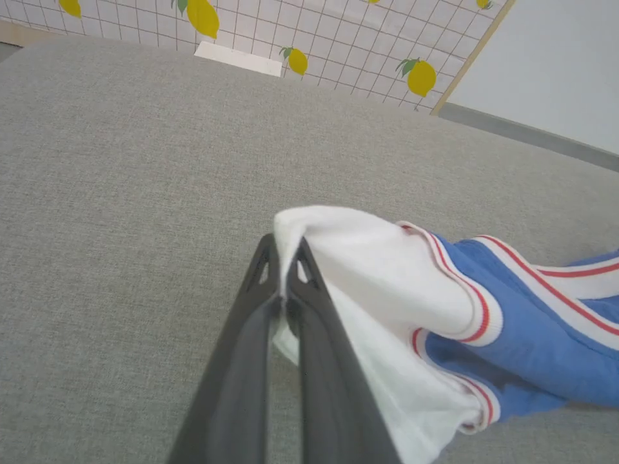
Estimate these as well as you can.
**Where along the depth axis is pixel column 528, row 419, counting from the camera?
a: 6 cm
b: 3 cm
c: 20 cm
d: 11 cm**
c: 20 cm

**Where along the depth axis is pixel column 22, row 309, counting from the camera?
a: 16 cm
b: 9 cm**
a: 16 cm

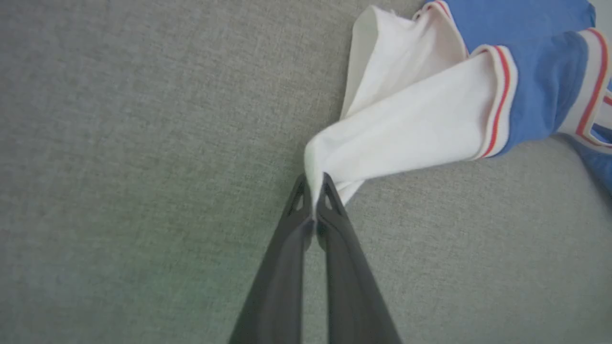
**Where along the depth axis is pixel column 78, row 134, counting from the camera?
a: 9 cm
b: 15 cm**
a: 9 cm

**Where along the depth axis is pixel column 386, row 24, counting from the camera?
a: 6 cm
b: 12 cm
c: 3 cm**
b: 12 cm

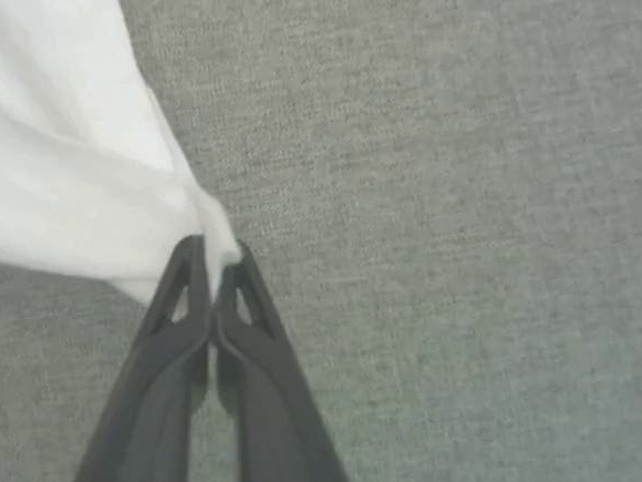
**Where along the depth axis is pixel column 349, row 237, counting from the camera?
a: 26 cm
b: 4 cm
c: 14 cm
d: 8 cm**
c: 14 cm

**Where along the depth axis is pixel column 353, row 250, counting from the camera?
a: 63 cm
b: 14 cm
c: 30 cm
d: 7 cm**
b: 14 cm

